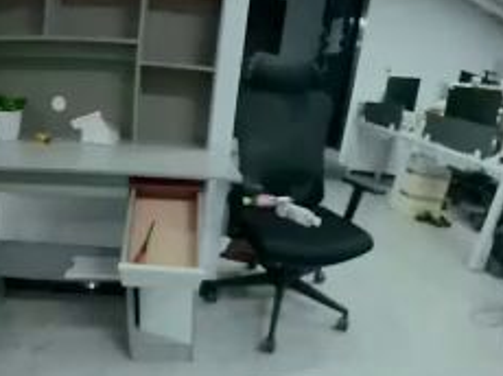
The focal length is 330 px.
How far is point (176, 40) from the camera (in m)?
1.12
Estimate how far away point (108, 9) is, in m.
1.04
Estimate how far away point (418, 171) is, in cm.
306.5
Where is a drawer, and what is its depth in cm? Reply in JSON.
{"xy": [162, 213], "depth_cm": 96.8}
